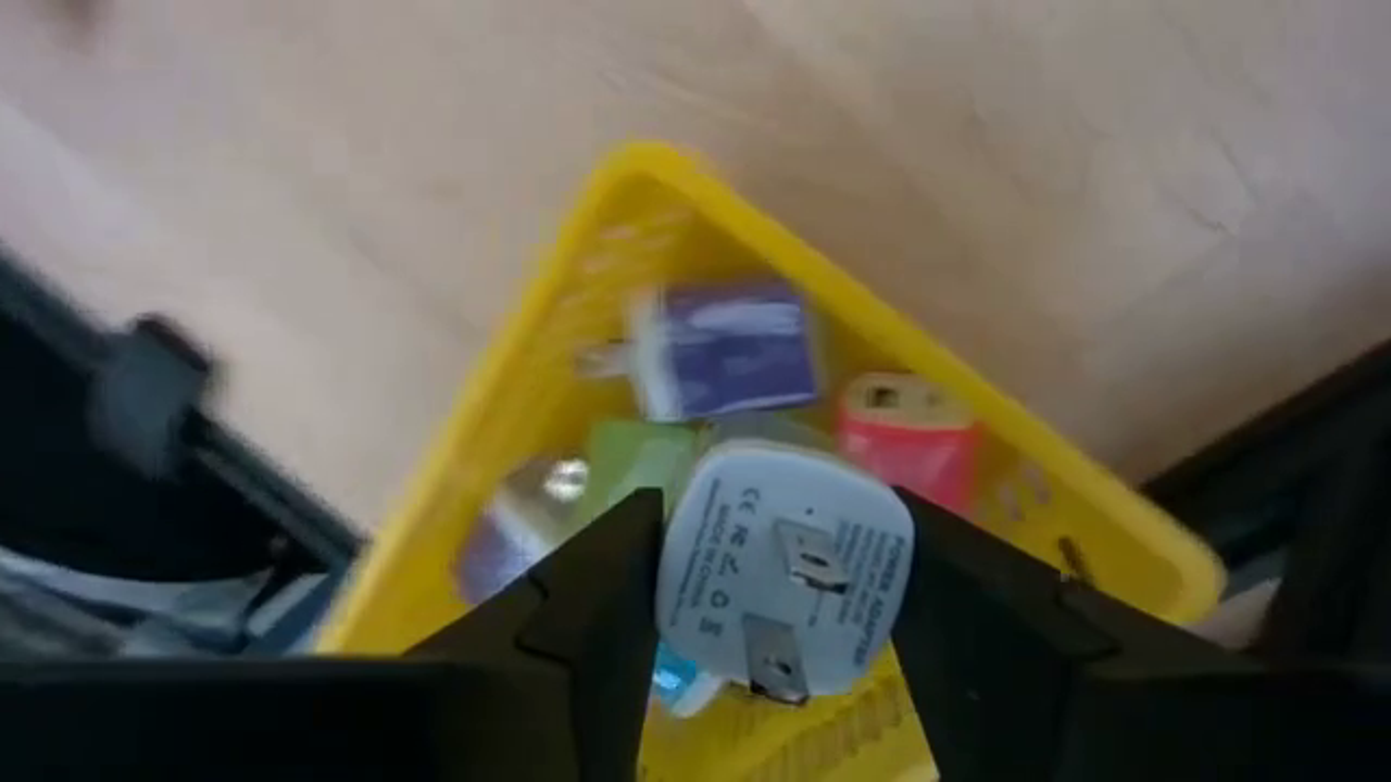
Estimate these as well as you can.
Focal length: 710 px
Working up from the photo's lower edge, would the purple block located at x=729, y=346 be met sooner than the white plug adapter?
No.
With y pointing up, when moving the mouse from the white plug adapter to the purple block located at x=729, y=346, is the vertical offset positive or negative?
Positive.
